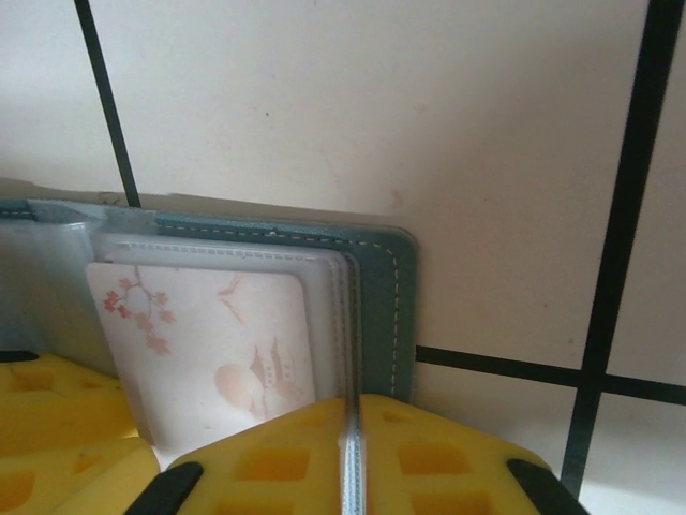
the teal card holder at pixel column 379, row 290 distance from lens (cm): 8.1
more distant of the surface at column 550, row 171 / the surface at column 294, row 362: surface at column 294, row 362
the surface at column 208, row 346 distance from viewpoint (cm): 9.3
the surface at column 124, row 103 distance from viewpoint (cm): 9.0
depth at the surface at column 192, row 55 (cm): 8.0
depth of the surface at column 262, row 294 (cm): 8.4
camera depth of the surface at column 452, row 392 (cm): 8.8
